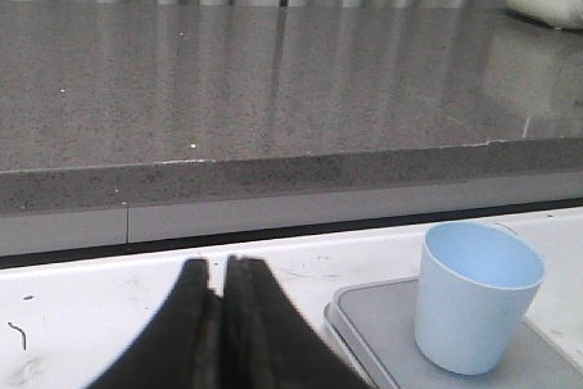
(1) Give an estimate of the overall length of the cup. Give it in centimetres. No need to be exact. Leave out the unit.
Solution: 10
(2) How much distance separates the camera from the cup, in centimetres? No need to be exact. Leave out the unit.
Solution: 39
